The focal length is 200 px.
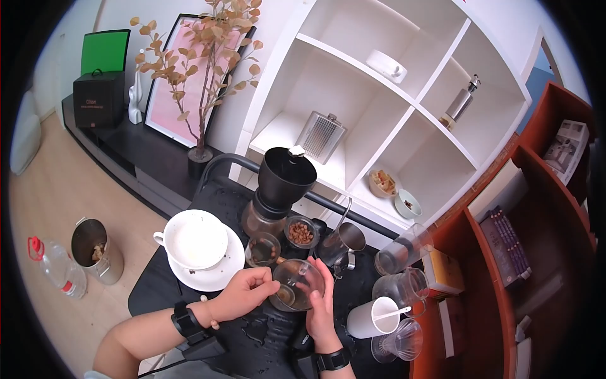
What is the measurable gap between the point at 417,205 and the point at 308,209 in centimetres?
54.0

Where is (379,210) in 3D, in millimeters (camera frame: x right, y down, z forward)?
(262, 80, 668)

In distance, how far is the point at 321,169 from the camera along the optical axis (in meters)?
0.668

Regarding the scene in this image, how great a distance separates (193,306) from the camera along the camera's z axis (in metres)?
0.197

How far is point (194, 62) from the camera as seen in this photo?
2.448ft

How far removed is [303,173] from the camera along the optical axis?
1.031 feet

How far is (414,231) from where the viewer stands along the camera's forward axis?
26.18 inches

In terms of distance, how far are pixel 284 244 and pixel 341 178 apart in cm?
34.6

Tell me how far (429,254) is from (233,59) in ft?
3.429

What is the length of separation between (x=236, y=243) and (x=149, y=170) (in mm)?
809

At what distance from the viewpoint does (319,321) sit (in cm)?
23.1

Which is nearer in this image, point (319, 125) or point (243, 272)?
point (243, 272)

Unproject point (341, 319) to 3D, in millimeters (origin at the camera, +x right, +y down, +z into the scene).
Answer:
(72, 271, 333)

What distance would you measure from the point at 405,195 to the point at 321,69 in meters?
0.651

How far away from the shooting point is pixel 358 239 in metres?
0.403

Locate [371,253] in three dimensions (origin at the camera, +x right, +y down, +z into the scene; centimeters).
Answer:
(18.3, 18.3, 50.8)

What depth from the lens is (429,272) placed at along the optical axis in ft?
1.913

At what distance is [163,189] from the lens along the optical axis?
2.456 feet

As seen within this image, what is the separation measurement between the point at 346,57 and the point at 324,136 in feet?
0.898
